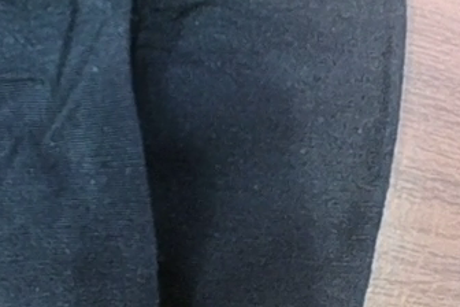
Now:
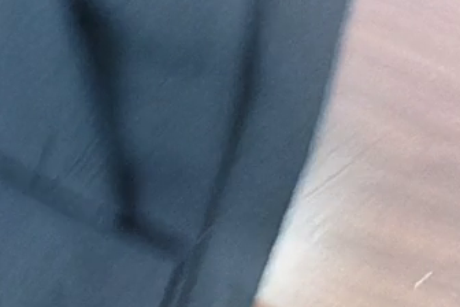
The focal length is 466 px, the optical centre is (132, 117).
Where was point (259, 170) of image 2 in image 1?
out of view
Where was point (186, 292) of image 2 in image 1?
out of view
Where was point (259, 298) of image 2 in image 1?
out of view
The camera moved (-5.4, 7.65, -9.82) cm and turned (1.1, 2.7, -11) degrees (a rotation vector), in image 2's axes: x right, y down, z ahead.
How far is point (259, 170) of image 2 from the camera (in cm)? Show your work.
Match in image 1: out of view, so can't triangulate
Depth ≈ 17.8 cm
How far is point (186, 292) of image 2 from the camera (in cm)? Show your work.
Match in image 1: out of view, so can't triangulate
Depth ≈ 17.1 cm
